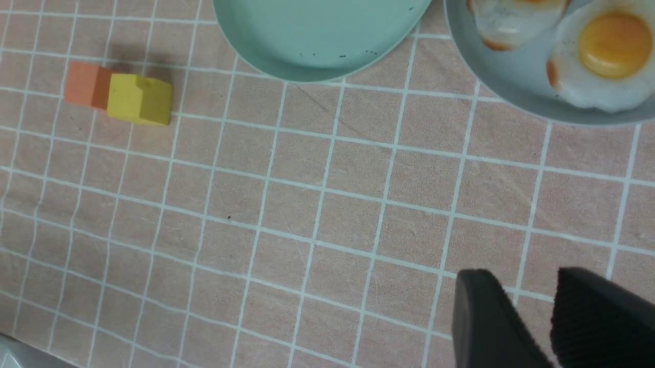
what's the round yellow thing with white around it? it looks like a fried egg.
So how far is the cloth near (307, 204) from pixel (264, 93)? 9.7cm
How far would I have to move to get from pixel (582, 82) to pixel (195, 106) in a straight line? 29.0cm
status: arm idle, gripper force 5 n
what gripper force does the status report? the gripper force is 5 n.
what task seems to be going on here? maybe moving food or blocks around, but it's not clear
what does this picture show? a checked surface seen from above, with a pale green dish, a plate of fried eggs, two small blocks and a dark gripper at the edge.
